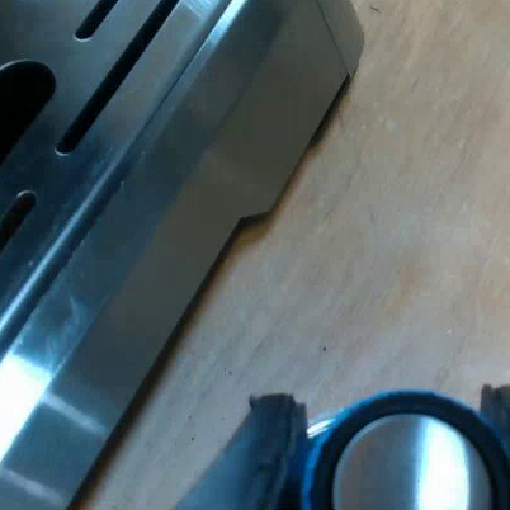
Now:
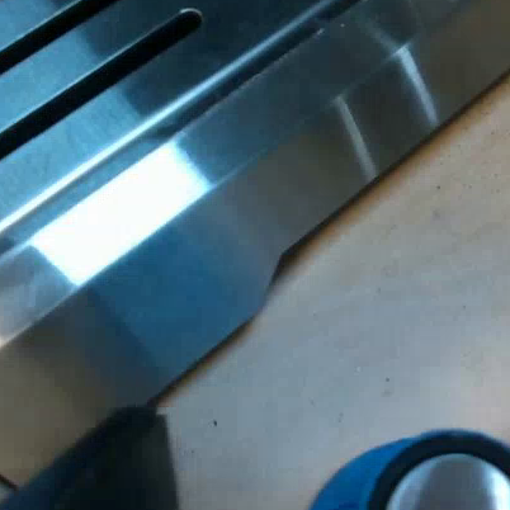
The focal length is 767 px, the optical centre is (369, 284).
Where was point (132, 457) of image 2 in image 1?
on the gripper
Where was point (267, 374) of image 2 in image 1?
out of view
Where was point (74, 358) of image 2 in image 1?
out of view
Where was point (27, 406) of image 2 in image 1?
out of view
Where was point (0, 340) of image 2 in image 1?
out of view
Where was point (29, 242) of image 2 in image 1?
out of view
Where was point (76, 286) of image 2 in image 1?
out of view
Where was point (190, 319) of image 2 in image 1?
out of view
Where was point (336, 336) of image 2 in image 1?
out of view
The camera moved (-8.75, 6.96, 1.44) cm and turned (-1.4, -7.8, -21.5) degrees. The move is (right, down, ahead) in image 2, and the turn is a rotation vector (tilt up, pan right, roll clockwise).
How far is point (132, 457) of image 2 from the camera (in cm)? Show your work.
Same point in image 1: it moves with the camera, so can't triangulate
Estimated depth ≈ 10.3 cm
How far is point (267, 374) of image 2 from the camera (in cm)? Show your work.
Same point in image 1: out of view, so can't triangulate
Estimated depth ≈ 17.3 cm
